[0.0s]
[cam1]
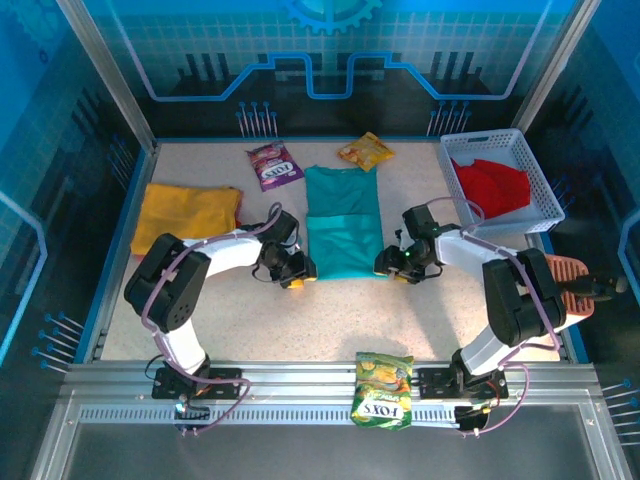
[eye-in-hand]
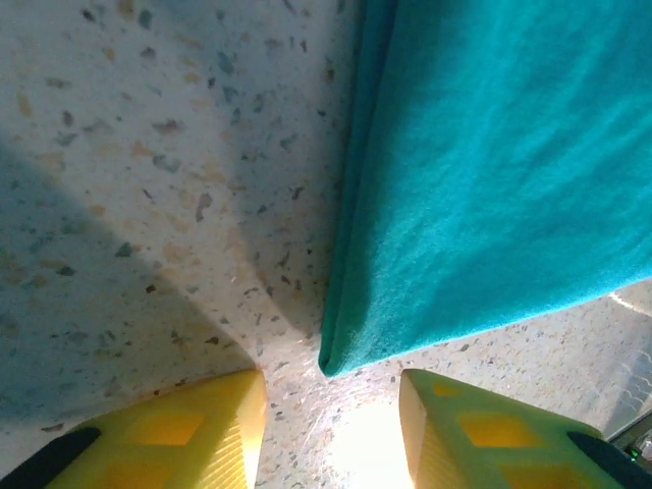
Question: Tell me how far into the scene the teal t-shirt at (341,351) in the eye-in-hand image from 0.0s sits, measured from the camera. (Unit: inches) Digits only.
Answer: 3.6

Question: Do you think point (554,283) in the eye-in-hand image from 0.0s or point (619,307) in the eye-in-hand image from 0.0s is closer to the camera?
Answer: point (554,283) in the eye-in-hand image from 0.0s

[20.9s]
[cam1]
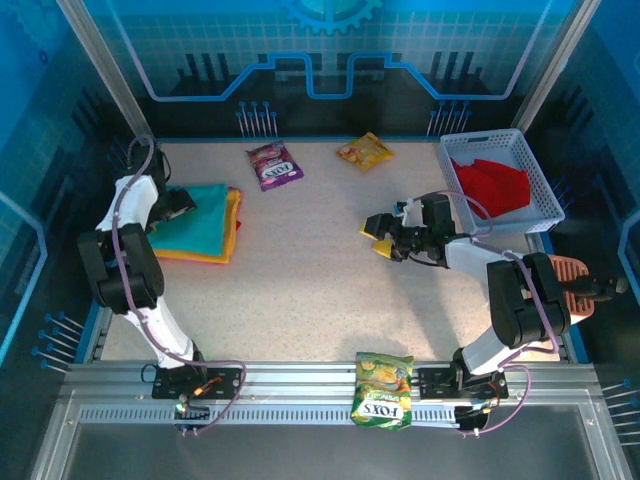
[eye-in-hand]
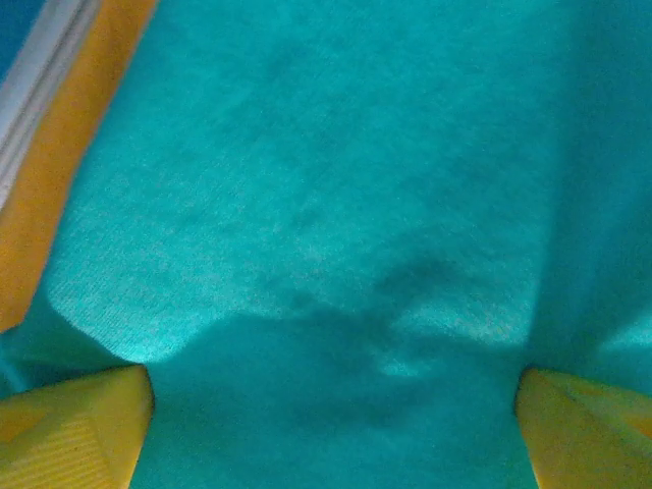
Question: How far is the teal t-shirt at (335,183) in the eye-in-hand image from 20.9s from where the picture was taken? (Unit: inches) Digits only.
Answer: 3.2

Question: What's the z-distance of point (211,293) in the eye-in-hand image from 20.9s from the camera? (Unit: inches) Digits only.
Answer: 3.3

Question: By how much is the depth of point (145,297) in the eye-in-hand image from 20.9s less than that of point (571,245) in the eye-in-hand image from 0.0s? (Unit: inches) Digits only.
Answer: 1.5

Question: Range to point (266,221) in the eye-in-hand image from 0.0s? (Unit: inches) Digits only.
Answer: 2.9

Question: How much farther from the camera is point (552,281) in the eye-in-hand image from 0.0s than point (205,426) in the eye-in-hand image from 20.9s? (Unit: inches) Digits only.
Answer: 1.3

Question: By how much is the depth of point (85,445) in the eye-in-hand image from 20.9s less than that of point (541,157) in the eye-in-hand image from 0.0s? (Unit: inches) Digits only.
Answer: 0.9

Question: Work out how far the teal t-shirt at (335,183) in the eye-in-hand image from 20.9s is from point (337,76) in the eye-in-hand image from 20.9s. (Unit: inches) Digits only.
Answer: 0.8

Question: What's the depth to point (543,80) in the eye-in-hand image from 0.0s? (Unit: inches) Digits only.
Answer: 3.2

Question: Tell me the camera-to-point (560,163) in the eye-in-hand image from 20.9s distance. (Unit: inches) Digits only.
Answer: 3.2

